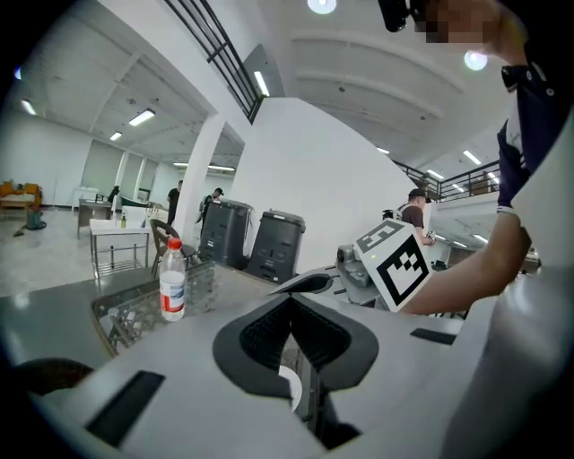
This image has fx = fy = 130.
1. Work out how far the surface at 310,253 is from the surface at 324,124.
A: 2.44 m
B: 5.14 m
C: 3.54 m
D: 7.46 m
A
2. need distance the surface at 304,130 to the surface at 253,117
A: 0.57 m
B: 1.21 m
B
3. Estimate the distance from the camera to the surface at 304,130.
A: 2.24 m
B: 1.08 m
A
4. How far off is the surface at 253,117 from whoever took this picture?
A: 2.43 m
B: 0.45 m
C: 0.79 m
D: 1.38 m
A
